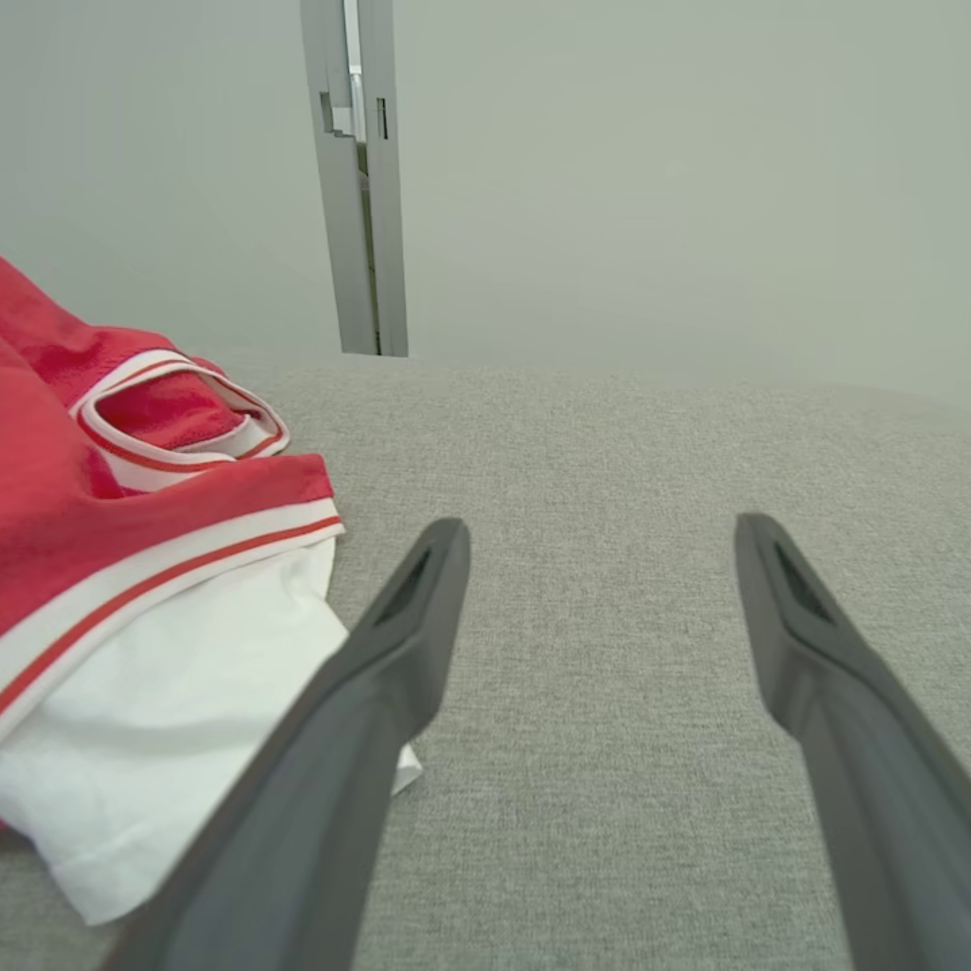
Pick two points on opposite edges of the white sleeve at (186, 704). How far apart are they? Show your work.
True size ≈ 12.9 cm
Edges: (40, 857), (334, 550)
Size in the image = √((334 - 40)² + (857 - 550)²) = 425 px
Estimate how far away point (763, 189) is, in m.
0.680
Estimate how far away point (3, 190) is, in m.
0.660
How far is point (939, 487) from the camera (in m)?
0.378
